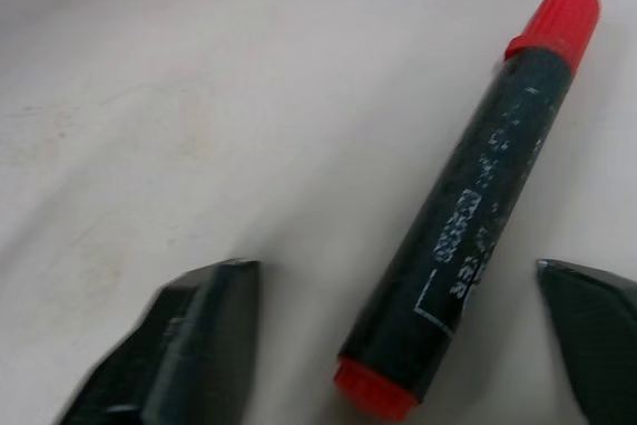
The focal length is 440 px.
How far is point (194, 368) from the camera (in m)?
0.062
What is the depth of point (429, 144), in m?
0.114
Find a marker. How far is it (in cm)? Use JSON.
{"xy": [394, 348], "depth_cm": 7.7}
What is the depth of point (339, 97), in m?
0.121
